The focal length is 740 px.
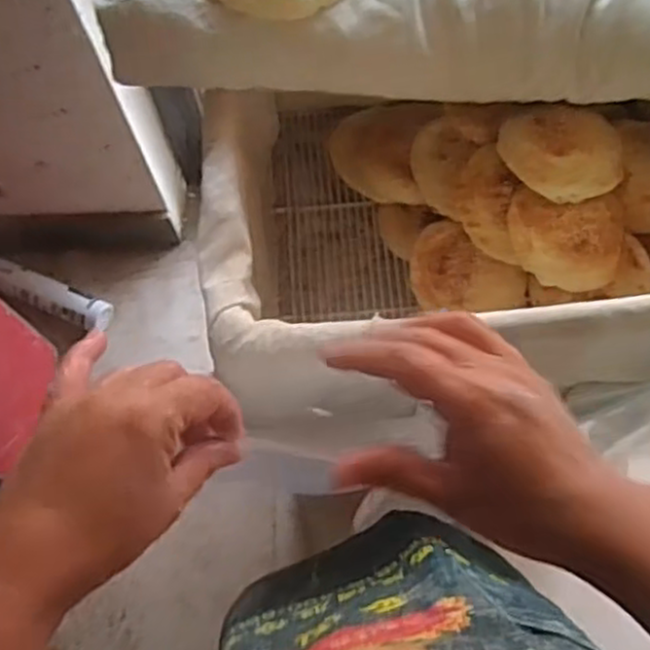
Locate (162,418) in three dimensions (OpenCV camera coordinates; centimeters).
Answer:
(-7.0, 4.0, 32.8)

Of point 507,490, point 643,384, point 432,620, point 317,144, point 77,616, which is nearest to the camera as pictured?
point 507,490

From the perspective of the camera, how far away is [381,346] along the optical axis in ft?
1.08

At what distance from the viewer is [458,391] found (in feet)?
1.01

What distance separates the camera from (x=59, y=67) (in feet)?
3.46

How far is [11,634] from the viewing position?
0.943ft

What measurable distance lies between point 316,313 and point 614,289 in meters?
0.33

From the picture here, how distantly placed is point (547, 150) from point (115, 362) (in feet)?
3.02

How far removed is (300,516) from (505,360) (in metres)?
1.00

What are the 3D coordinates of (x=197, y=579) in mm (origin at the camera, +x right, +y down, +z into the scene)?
(-207, 414, 1250)

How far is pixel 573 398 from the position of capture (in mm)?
781

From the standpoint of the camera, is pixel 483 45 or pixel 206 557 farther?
pixel 206 557

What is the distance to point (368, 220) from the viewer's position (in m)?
0.87

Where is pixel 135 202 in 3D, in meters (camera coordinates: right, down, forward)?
(-0.332, -0.217, 1.332)

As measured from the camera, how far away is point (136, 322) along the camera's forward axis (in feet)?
4.65

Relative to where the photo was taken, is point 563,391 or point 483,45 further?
point 563,391

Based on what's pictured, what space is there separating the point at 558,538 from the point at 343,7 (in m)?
0.54

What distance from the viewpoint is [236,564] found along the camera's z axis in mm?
1264

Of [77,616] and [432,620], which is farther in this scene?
[77,616]

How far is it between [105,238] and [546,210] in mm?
965

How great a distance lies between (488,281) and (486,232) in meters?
0.06

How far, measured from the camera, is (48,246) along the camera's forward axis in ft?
4.76

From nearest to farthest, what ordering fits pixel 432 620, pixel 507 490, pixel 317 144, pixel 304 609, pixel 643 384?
pixel 507 490 < pixel 432 620 < pixel 304 609 < pixel 643 384 < pixel 317 144
